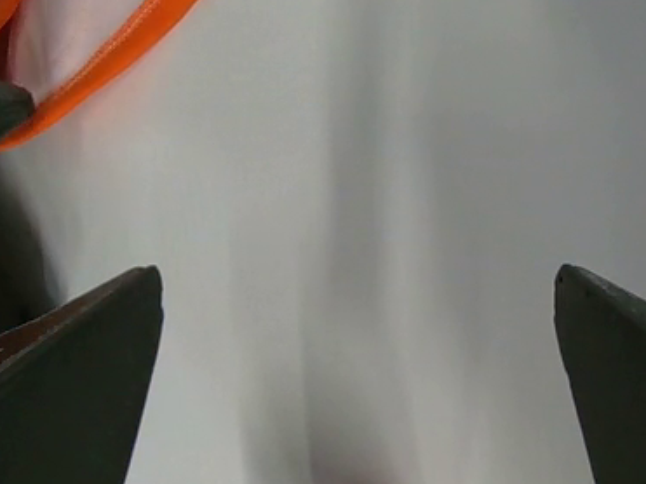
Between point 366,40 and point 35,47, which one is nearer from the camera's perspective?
point 366,40

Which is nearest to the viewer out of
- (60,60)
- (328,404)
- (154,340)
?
(154,340)

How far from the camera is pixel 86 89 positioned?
13.10 inches

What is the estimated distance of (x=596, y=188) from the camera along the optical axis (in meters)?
0.203

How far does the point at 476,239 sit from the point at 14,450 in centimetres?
16.7

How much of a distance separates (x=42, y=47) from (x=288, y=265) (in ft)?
0.625

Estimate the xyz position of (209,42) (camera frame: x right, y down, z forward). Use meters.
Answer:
(-0.048, -0.085, 0.290)

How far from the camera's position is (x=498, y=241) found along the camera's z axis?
225 mm

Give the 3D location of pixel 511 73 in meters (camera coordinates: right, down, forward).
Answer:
(0.059, -0.053, 0.212)

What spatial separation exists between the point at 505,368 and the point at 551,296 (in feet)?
0.101

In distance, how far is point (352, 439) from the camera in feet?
0.920

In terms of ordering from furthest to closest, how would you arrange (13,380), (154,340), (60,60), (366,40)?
(60,60), (366,40), (154,340), (13,380)

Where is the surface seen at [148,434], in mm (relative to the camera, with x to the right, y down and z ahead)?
(-89, 98, 366)

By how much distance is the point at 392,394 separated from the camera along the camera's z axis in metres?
0.264

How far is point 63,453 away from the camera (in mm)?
107

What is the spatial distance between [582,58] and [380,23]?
0.073 m

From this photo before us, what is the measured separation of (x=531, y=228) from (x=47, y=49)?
0.273 metres

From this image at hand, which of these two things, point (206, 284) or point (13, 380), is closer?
point (13, 380)

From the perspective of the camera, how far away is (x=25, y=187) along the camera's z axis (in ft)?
1.308

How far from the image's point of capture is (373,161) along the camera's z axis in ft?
0.821

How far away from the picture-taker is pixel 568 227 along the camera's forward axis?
21.0 centimetres

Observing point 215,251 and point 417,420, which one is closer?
point 417,420

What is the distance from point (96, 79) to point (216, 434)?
0.176m
